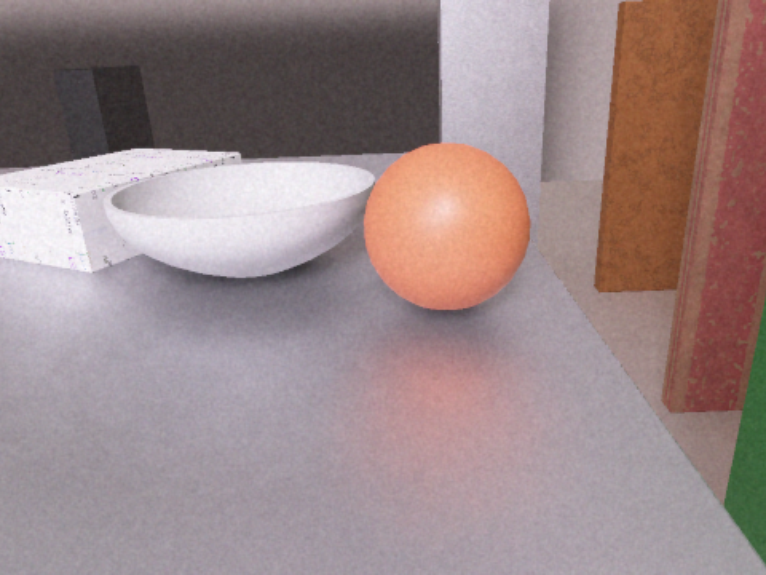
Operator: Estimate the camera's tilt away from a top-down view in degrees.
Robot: about 68°
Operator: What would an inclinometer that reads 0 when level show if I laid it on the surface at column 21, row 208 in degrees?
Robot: about 90°
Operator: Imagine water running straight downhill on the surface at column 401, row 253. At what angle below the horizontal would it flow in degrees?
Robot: about 89°
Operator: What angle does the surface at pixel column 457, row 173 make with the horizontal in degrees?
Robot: about 38°
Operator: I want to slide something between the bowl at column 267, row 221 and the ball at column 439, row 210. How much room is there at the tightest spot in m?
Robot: about 0.018 metres
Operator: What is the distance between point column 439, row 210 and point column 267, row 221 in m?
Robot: about 0.078 metres
